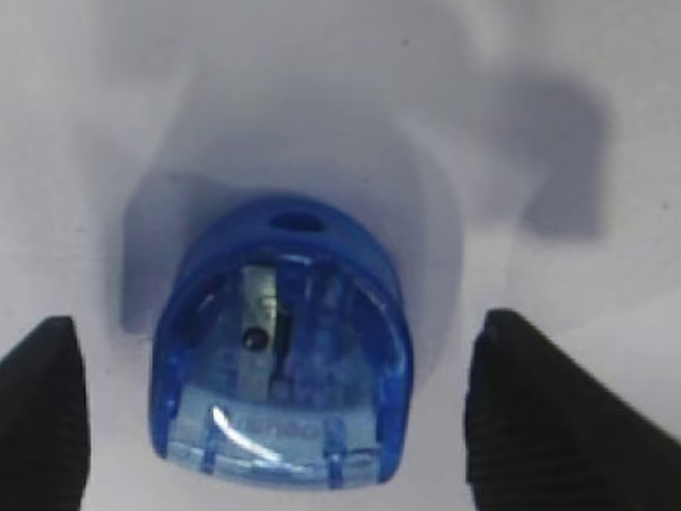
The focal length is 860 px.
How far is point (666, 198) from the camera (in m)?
0.126
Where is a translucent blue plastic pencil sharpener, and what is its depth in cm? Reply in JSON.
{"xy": [280, 364], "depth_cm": 12.0}
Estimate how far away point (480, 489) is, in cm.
11.4
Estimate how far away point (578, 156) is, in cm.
12.5
